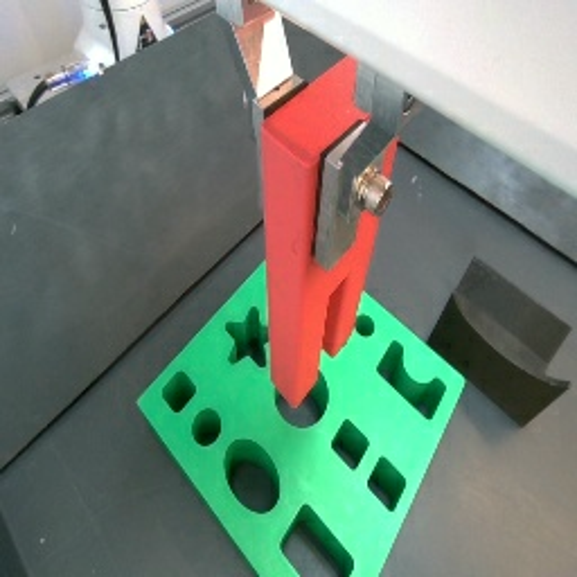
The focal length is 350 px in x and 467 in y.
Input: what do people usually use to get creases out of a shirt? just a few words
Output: a hot iron or steamer
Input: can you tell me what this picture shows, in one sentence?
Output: a gripper holds a red block with a notched end above a green board full of shaped holes, with a dark curved block lying on the grey surface nearby.
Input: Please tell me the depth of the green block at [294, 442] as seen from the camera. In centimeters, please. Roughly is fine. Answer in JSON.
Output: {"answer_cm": 32}
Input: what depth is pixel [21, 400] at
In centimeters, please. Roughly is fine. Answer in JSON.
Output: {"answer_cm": 34}
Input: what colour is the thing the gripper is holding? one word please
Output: red
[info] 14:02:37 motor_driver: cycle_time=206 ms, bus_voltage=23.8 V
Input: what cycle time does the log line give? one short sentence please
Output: the cycle time is 206 ms.
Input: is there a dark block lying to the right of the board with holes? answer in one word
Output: yes
